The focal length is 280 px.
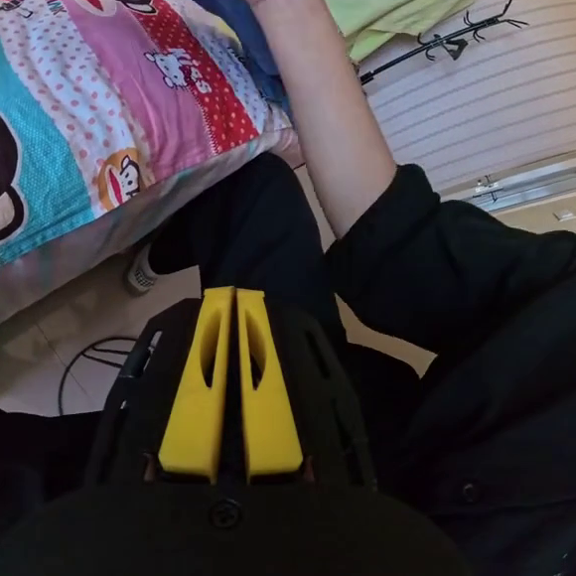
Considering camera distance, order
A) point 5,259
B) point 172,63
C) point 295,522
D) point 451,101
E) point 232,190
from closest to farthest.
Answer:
point 295,522
point 5,259
point 172,63
point 232,190
point 451,101

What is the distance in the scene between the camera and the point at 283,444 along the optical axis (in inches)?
2.52

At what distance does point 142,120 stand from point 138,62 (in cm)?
10.3

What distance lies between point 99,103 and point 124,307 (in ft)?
2.133

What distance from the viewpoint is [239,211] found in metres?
0.412

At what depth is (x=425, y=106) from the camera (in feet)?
5.419

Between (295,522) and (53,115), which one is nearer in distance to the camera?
(295,522)

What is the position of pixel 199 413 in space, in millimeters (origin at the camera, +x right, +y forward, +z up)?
(-23, 67, -34)

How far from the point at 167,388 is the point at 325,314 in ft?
1.055

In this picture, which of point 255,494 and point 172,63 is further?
point 172,63

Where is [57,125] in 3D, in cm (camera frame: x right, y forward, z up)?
(-19.8, 16.8, 15.0)

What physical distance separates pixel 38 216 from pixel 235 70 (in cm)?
39.9

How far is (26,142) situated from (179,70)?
236 millimetres

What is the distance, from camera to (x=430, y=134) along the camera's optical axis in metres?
1.781

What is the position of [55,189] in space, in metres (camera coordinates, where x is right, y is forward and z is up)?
(-0.193, 0.175, 0.088)

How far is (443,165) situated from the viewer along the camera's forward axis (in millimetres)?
1882

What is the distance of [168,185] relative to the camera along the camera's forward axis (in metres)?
0.300

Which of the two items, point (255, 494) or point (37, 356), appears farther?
point (37, 356)

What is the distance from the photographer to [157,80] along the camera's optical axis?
259 mm

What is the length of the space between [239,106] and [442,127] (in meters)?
1.986

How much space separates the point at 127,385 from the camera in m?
0.069

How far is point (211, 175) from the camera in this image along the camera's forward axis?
1.219 feet

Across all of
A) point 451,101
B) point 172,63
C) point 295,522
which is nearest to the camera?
point 295,522
